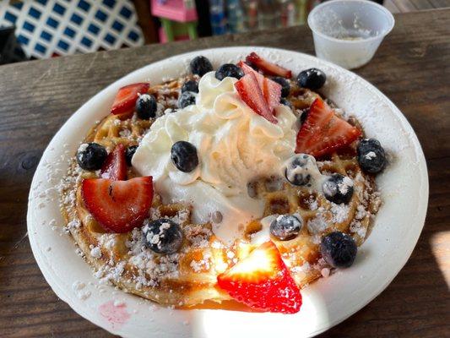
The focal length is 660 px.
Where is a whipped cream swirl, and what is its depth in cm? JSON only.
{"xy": [219, 155], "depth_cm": 36.3}
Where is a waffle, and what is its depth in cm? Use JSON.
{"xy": [200, 237], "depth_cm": 34.8}
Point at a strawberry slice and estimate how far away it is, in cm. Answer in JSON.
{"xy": [262, 281], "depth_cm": 32.1}
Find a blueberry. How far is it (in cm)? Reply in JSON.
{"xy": [163, 236], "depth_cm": 33.5}
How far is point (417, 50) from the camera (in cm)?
51.6
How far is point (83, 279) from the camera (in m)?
0.339
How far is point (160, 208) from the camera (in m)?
0.358
